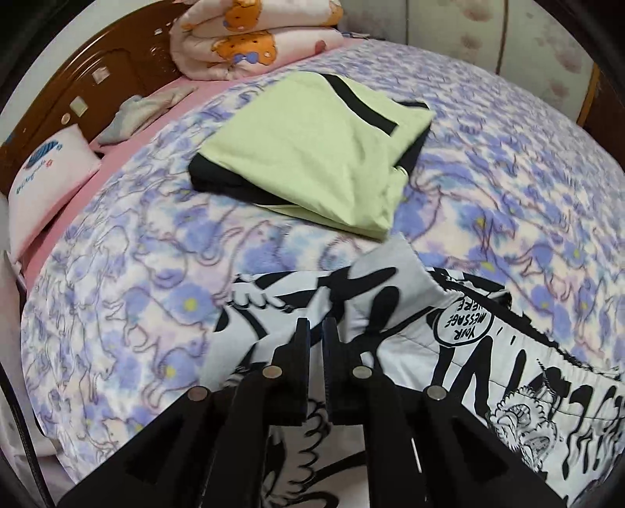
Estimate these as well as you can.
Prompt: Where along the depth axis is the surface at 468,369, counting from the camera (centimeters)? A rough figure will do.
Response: 14

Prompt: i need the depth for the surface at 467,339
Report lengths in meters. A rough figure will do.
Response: 0.14

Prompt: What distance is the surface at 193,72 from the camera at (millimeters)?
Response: 671

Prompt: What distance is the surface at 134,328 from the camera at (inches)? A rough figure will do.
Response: 8

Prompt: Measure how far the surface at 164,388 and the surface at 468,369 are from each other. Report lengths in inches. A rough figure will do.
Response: 10

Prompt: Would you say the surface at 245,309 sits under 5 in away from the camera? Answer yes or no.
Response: No

